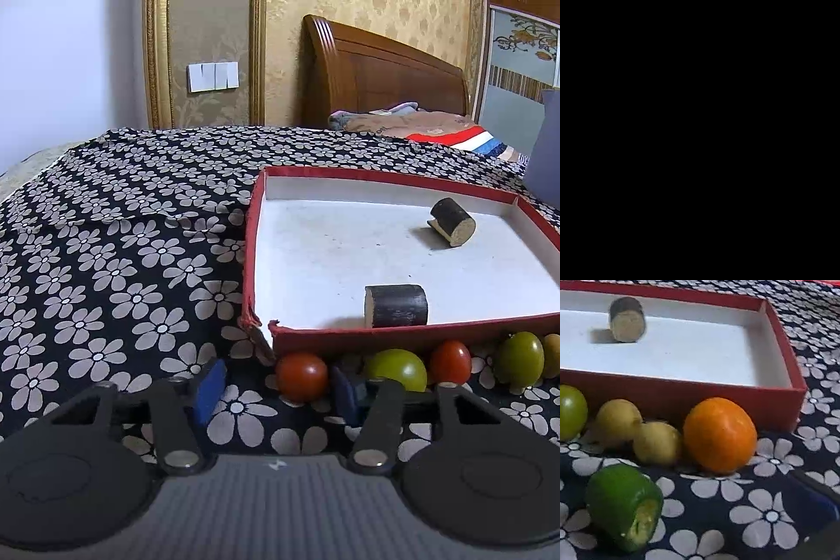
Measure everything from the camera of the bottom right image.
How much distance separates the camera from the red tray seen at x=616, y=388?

approximately 23.9 centimetres

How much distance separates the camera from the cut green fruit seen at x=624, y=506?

approximately 14.3 centimetres

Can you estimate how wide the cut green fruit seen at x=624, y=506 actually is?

approximately 3.5 centimetres

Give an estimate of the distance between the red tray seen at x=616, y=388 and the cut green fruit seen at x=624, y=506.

approximately 10.6 centimetres

